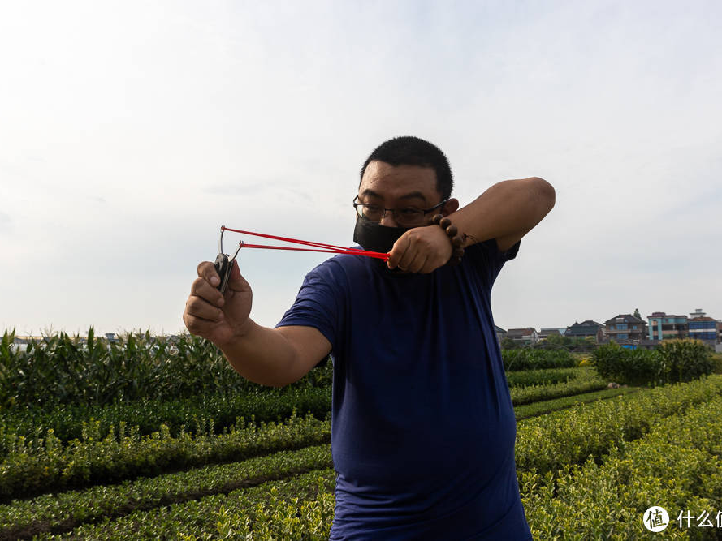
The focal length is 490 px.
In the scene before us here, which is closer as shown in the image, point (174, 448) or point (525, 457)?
point (525, 457)

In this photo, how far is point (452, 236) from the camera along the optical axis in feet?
4.12

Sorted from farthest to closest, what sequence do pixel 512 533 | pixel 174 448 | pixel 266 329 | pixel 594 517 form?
pixel 174 448 → pixel 594 517 → pixel 512 533 → pixel 266 329

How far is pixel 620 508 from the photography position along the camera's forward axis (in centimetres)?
362

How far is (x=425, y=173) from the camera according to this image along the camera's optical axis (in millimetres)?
1416

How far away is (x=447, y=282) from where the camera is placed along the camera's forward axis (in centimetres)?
144

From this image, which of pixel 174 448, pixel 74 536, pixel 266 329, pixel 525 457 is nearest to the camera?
pixel 266 329

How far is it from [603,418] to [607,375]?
1589 centimetres

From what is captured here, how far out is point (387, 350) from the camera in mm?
1271

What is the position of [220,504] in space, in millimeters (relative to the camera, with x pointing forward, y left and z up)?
(4772, 1344, -2251)

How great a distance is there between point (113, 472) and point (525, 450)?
17.8ft

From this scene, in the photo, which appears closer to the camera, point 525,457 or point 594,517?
point 594,517

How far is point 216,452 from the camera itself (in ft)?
25.1

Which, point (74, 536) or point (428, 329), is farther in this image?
point (74, 536)

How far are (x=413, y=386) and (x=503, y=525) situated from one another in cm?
46

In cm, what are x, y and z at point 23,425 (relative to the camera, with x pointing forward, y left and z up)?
(732, 489, -226)

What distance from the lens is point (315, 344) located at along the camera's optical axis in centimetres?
121

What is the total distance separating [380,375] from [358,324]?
15cm

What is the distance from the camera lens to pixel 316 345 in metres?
1.21

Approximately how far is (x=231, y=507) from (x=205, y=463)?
3.36 m

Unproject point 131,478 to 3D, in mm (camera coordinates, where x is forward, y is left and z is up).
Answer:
(6948, 3187, -2899)

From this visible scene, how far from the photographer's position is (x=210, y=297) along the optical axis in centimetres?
94

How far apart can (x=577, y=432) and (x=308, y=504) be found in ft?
14.6
